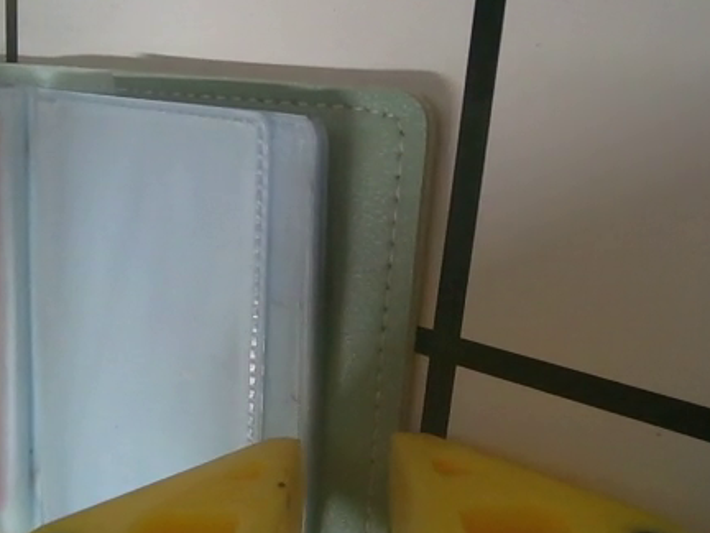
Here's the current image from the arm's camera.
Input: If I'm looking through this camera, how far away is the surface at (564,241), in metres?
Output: 0.079 metres
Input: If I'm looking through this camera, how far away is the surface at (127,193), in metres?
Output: 0.106 metres
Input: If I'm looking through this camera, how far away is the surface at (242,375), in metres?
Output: 0.100 metres
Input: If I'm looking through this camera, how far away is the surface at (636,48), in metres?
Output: 0.071 metres
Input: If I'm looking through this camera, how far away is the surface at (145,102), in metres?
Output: 0.102 metres
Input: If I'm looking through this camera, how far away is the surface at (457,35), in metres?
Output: 0.081 metres
